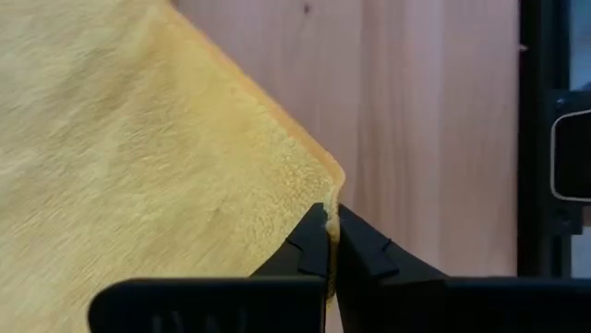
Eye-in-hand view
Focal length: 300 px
Question: I want the one farther from the camera, the spot at pixel <314, 250> or the spot at pixel <249, 154>. Use a full sentence.
Answer: Of the spot at pixel <314, 250> and the spot at pixel <249, 154>, the one with the larger depth is the spot at pixel <249, 154>.

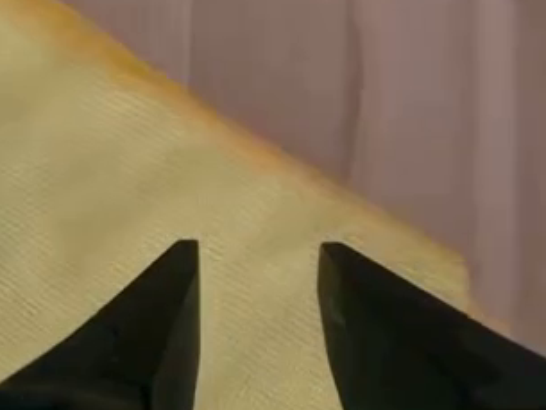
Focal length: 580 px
Question: I want the one farther from the camera, the spot at pixel <256, 188> or the spot at pixel <434, 385>. Use a full sentence.
Answer: Of the spot at pixel <256, 188> and the spot at pixel <434, 385>, the one with the larger depth is the spot at pixel <256, 188>.

